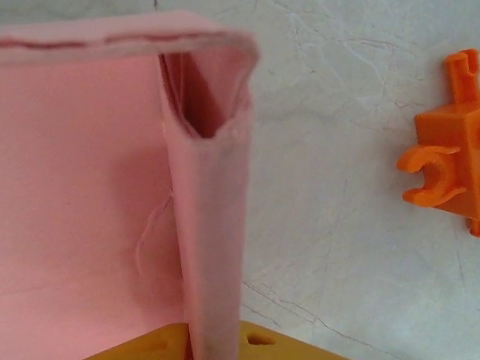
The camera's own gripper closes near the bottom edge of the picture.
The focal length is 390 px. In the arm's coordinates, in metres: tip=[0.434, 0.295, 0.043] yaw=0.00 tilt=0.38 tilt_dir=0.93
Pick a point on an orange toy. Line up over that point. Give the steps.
Orange toy: at (469, 153)
Spot straight below the gripper: (207, 343)
Error right in the image ≈ 0.075 m
Error up in the image ≈ 0.043 m
Image right, in the arm's axes = (cos(yaw), sin(yaw)) = (cos(0.00), sin(0.00)) = (1.000, 0.000)
Image up, in the arm's axes = (-sin(yaw), cos(yaw)) = (0.000, 1.000)
Move = error right × image right + error up × image up = 0.075 × (1.000, 0.000) + 0.043 × (0.000, 1.000) = (0.075, 0.043) m
Target = tip + move = (0.434, 0.295) + (0.075, 0.043) = (0.509, 0.338) m
Length of the move = √(0.075² + 0.043²) = 0.086 m
Already lined up (within 0.02 m)? 0.086 ≥ 0.02, so no
